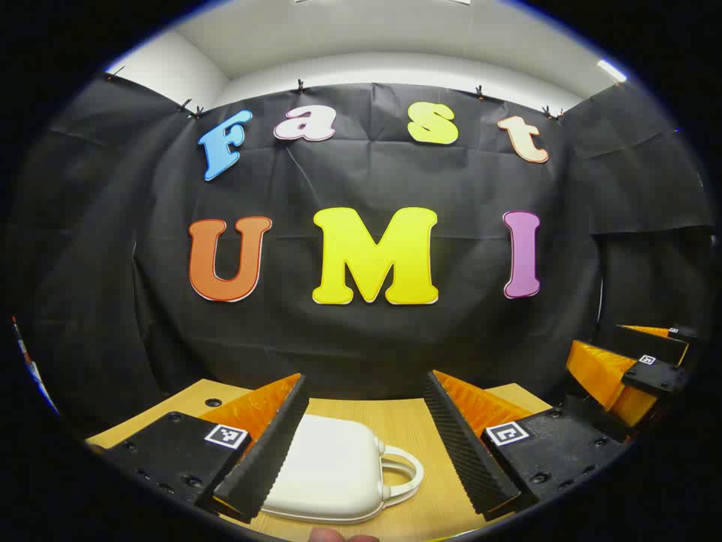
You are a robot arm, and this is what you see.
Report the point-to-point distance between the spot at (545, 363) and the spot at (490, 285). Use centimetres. Around 44.0cm.
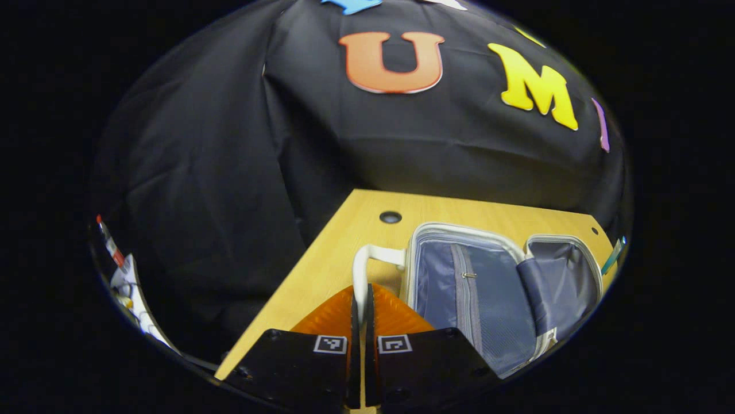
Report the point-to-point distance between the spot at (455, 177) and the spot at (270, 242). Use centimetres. Around 60.5cm.
